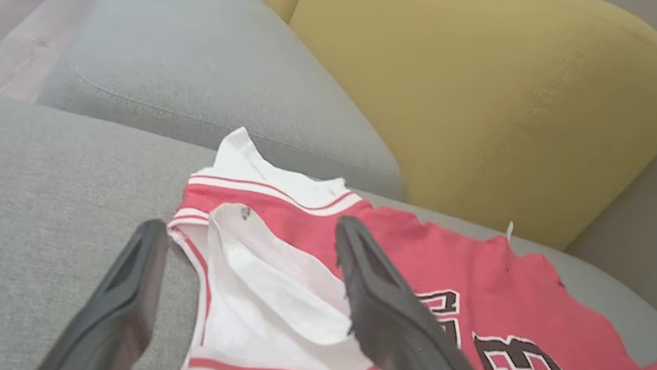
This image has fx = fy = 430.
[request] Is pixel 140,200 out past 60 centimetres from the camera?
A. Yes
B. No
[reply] B
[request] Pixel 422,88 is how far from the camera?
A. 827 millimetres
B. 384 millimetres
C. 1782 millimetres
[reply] A
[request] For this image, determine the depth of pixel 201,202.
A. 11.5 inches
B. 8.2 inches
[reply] A
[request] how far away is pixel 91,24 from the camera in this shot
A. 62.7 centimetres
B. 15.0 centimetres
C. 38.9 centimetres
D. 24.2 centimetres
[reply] A
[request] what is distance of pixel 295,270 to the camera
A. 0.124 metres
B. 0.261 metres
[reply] B
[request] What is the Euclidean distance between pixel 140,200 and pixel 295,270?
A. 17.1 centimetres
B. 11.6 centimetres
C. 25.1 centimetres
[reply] B
